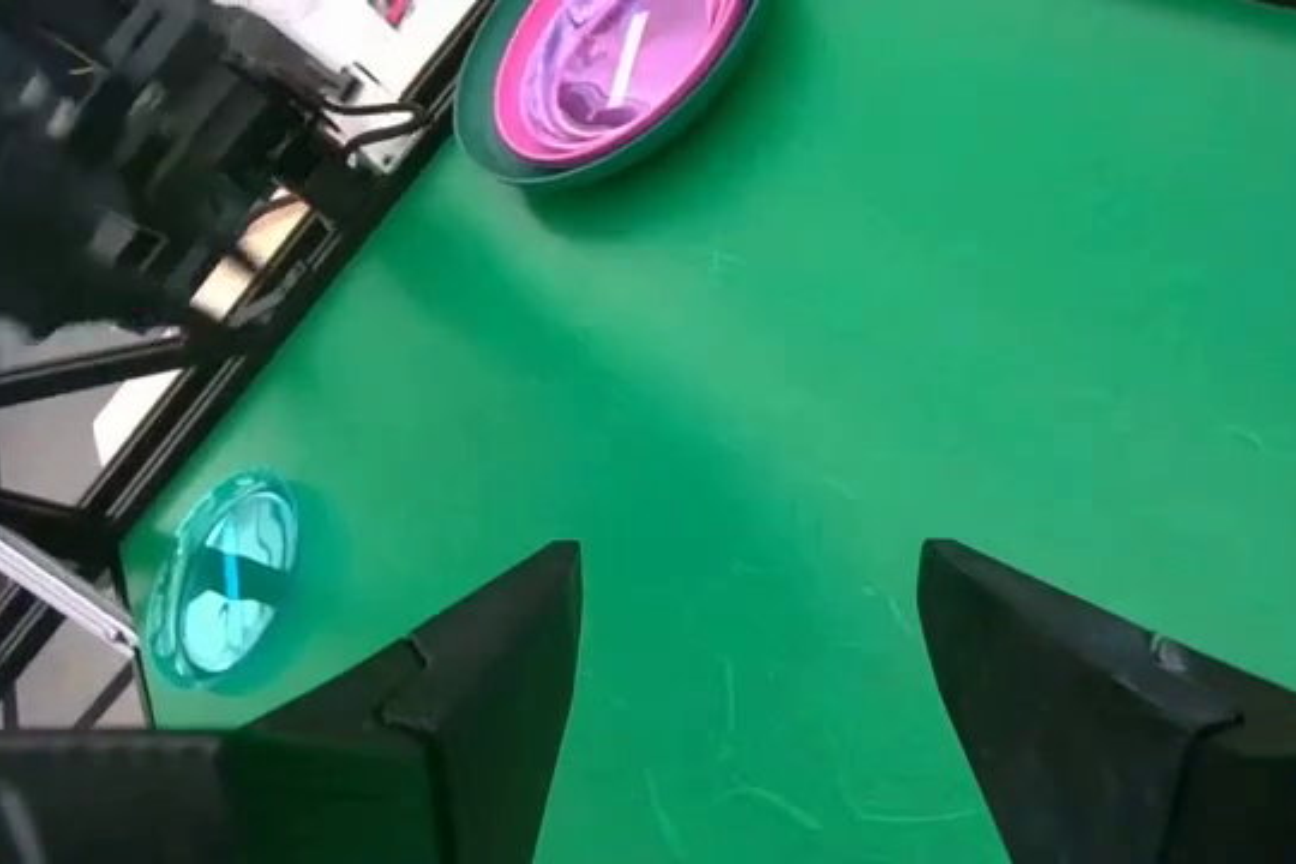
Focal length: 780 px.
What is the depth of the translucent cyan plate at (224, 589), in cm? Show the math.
Physical size ~ 15.2 cm
Opposite edges: (181, 686), (273, 477)
Apparent size = sqrt((273 - 181)**2 + (686 - 477)**2) = 228 px
Depth = focal length * physical size / apparent size = 780 * 15.2 / 228 = 52.0 cm
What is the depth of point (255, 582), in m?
0.54
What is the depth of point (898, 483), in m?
0.34
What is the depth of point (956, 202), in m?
0.38
